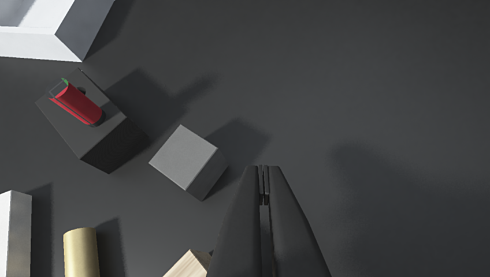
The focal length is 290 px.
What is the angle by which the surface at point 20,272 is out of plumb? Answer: Around 0°.
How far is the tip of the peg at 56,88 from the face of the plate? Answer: Around 0.036 m.
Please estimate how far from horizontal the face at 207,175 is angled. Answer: Around 90°.
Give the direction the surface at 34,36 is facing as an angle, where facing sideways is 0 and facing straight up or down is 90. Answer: Around 1°.
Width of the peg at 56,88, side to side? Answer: Around 0.014 m.
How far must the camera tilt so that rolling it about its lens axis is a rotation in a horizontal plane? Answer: Around 26°.
